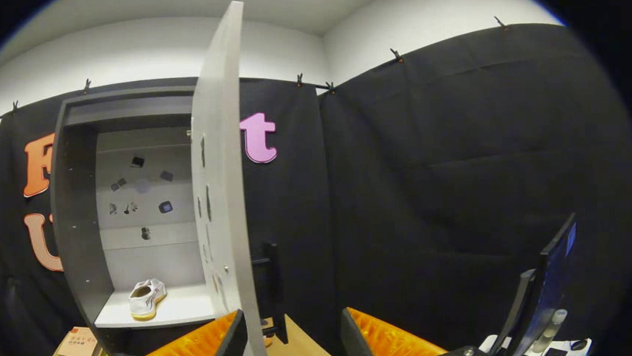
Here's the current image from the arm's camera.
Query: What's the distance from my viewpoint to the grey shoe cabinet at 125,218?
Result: 57.8 centimeters.
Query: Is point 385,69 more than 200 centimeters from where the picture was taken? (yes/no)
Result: No.
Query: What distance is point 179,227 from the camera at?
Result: 67.1 centimeters.
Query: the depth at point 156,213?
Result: 64.1 centimeters.
